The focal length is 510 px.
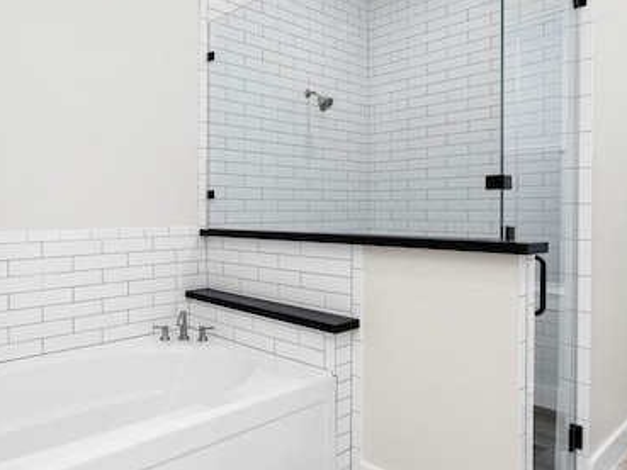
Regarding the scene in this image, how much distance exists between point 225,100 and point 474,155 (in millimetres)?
1363

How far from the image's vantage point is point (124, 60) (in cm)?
242

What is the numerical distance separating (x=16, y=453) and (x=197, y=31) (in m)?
2.25

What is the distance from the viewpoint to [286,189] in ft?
9.66

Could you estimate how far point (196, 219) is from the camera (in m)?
2.83

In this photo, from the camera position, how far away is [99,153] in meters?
2.35

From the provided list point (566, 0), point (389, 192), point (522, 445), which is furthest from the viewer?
point (389, 192)

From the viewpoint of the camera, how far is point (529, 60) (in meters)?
2.05

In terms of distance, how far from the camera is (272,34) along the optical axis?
2983mm

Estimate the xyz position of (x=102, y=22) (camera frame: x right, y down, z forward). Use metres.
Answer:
(-1.02, -1.03, 2.33)

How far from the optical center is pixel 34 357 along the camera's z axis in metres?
2.17

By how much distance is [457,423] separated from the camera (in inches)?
74.7

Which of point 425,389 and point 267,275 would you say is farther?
point 267,275

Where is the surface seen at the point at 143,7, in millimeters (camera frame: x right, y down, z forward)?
(-876, -1173, 2493)

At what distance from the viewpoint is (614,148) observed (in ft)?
8.21

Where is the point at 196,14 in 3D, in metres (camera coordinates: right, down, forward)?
(-0.66, -1.24, 2.76)

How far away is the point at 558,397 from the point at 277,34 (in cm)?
231

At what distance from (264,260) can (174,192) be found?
25.4 inches

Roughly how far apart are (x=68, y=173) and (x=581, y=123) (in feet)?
7.28

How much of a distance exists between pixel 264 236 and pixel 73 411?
1164mm

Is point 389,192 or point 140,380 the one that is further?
point 389,192

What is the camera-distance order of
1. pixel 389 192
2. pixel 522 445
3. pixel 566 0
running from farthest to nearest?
1. pixel 389 192
2. pixel 566 0
3. pixel 522 445

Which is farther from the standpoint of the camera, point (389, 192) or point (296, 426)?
point (389, 192)
